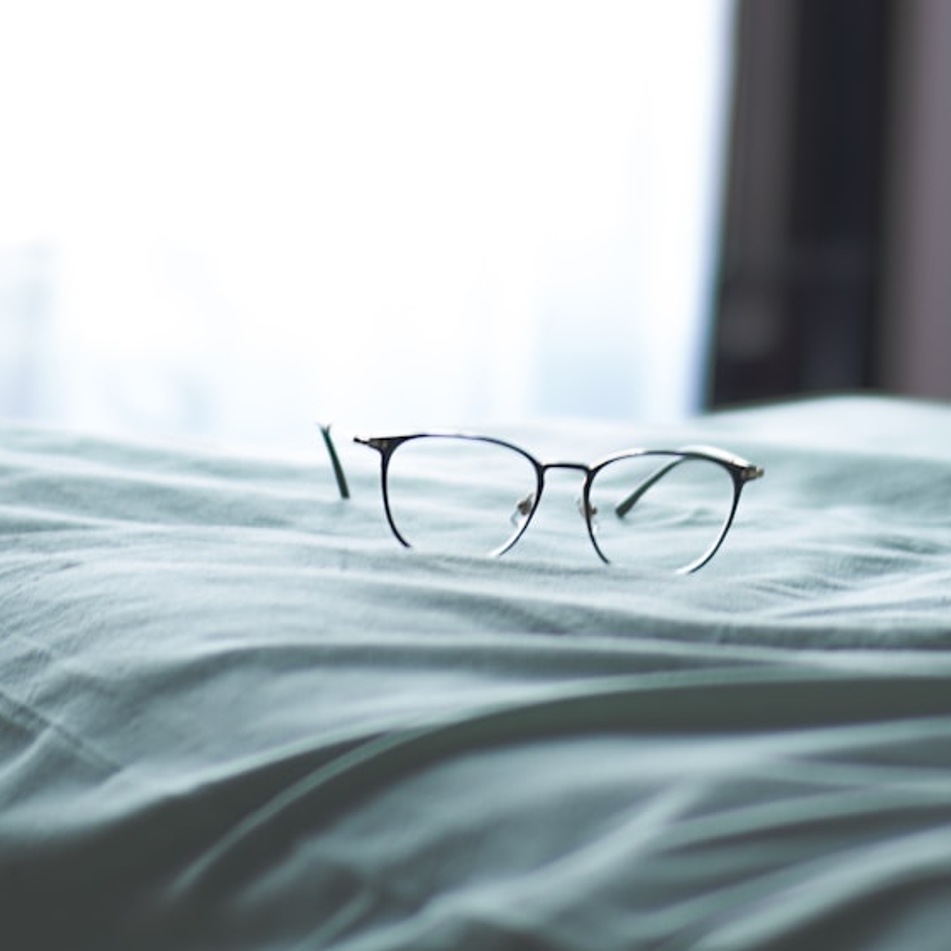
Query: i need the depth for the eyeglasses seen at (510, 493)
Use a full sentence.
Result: From the viewpoint of this photo, the eyeglasses seen at (510, 493) is 95.0 centimeters away.
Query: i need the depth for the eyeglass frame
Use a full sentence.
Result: From the viewpoint of this photo, the eyeglass frame is 86.4 centimeters away.
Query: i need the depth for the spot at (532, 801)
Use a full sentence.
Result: From the viewpoint of this photo, the spot at (532, 801) is 63.7 centimeters away.
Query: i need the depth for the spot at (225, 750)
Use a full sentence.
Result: From the viewpoint of this photo, the spot at (225, 750) is 67.4 centimeters away.
